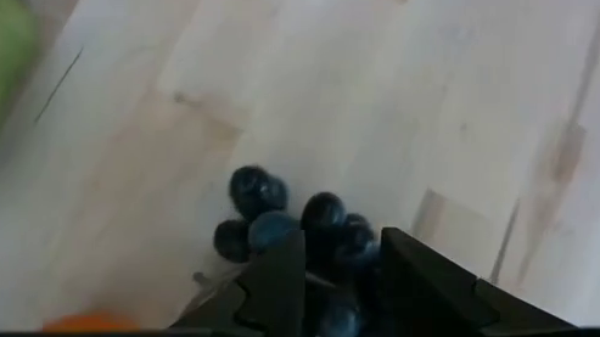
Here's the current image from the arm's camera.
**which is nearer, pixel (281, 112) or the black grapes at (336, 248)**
the black grapes at (336, 248)

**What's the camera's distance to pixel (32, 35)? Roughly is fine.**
6 in

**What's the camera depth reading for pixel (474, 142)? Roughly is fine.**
7 in

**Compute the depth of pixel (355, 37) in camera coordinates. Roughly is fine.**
8 in

